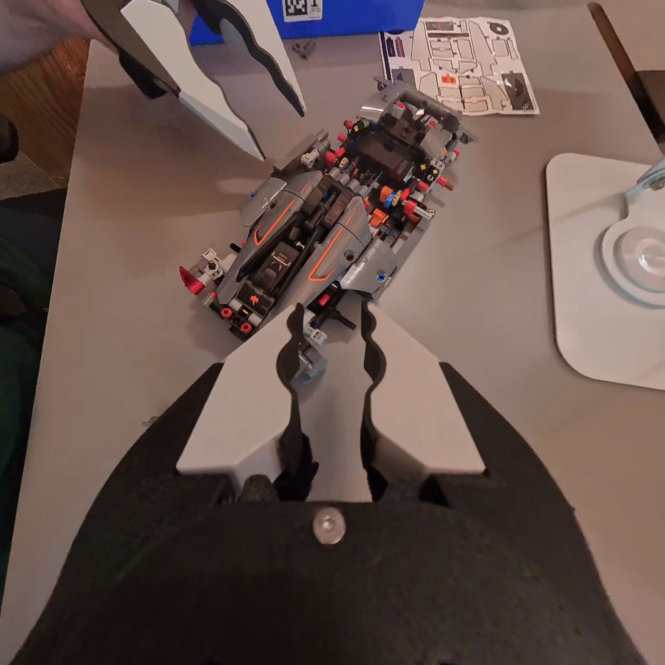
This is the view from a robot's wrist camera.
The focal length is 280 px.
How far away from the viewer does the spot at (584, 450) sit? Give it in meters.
0.208 meters
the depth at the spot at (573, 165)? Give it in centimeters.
27.6 centimeters
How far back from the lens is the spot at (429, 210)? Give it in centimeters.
25.9 centimeters
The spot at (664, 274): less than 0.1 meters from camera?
no
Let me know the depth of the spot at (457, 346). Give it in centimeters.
22.6 centimeters
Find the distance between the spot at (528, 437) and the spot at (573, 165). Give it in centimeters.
26.8 centimeters
